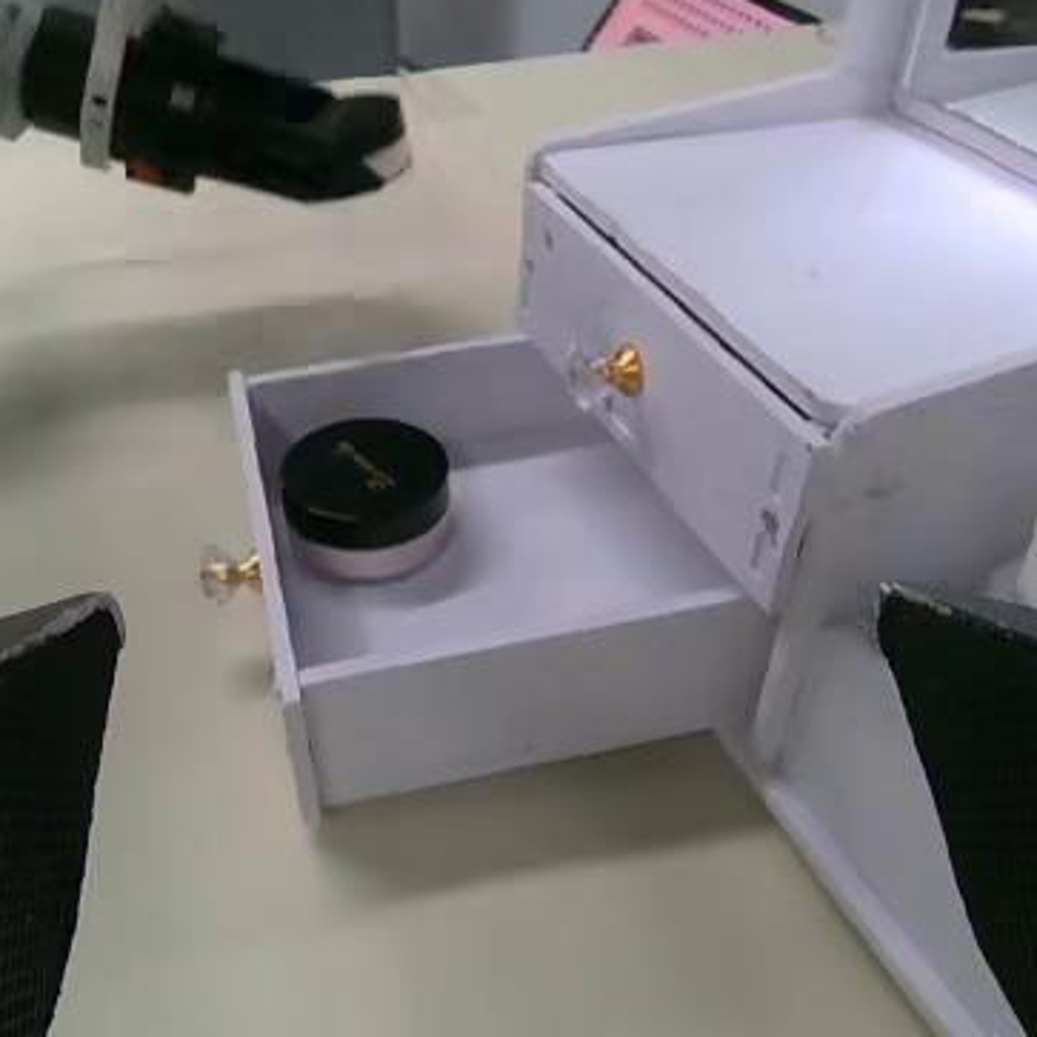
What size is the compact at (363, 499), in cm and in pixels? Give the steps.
Physical size ~ 4.9 cm
Opposite edges: (284, 503), (447, 496)
Size in pixels = sqrt((447 - 284)**2 + (503 - 496)**2) = 163 px
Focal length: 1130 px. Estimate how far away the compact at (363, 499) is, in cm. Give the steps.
Depth = focal length * physical size / size in pixels = 1130 * 4.9 / 163 = 34.0 cm
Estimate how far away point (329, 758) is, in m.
0.282
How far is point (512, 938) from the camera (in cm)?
26.9
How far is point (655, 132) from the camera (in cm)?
35.2
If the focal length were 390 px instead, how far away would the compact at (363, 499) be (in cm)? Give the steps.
Depth = focal length * physical size / size in pixels = 390 * 4.9 / 163 = 11.7 cm
